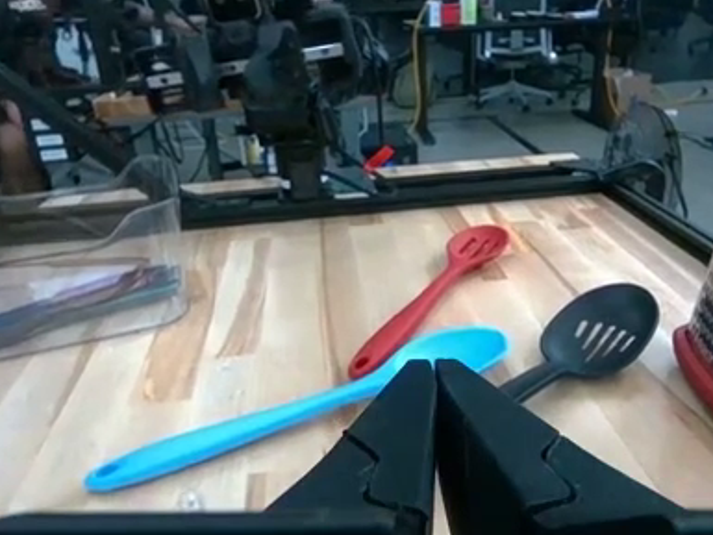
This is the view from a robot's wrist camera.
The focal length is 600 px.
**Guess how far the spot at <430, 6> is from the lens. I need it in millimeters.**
3990mm

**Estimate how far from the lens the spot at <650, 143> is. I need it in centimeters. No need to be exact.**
254cm

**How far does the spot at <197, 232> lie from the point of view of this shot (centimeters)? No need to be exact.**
70cm

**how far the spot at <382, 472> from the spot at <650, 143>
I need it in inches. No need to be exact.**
111in

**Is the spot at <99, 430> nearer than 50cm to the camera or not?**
yes

